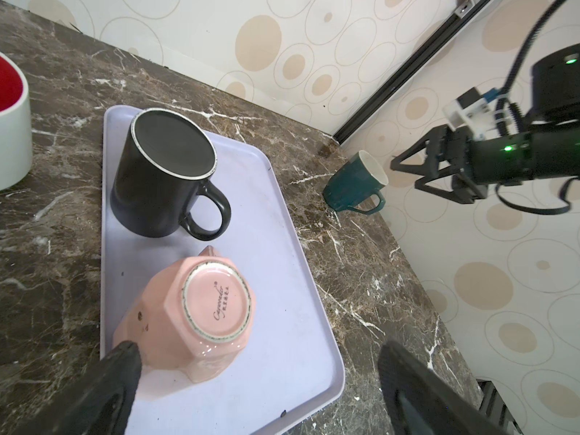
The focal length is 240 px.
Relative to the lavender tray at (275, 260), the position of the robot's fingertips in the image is lower.
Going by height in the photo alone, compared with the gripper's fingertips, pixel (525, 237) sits higher.
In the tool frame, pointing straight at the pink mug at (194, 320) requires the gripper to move down.
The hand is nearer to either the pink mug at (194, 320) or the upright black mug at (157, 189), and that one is the pink mug.
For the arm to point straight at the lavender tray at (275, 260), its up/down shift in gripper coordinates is 12.4 centimeters down.
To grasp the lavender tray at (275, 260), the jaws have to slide right.
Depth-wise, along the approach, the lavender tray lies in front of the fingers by 23.1 centimeters.
